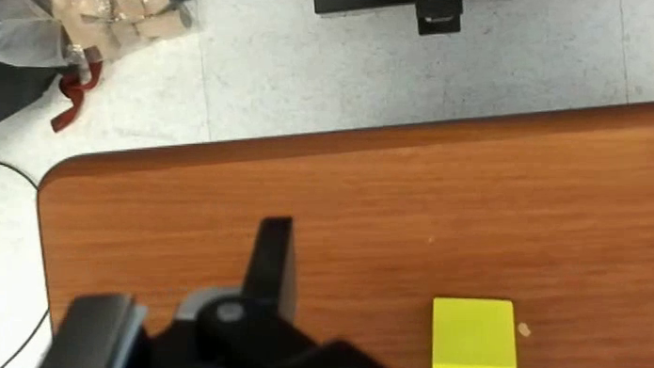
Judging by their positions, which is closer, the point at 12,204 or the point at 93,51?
the point at 93,51

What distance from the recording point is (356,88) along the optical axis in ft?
3.341

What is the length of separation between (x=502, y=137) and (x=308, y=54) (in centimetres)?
79.7

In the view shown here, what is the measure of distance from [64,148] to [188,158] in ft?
3.048

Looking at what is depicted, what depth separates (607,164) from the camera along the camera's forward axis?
0.247 meters

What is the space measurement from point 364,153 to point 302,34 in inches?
31.14

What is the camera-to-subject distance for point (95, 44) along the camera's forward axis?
1.039 metres

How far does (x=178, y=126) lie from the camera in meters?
1.081

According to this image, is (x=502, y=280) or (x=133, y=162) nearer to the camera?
(x=502, y=280)

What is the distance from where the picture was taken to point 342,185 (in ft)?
0.873

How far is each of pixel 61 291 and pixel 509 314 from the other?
7.13 inches

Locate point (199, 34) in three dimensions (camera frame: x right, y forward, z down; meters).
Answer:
(-0.193, 1.057, -0.228)

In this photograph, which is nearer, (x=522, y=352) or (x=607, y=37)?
(x=522, y=352)

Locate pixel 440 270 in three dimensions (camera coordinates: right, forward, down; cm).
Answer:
(4.4, 26.3, 3.3)

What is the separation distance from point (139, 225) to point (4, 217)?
3.292ft

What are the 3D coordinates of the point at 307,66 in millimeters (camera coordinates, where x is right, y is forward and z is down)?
(-29, 1029, -176)

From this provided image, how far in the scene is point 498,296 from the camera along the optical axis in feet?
0.856

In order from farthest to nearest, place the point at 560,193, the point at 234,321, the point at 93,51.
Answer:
the point at 93,51, the point at 560,193, the point at 234,321

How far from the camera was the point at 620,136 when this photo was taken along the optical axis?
0.246 meters

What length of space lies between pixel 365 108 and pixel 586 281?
780 mm

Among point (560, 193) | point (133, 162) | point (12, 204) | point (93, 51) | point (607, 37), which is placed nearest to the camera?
point (560, 193)

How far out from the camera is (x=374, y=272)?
0.268m

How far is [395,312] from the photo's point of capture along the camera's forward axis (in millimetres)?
268
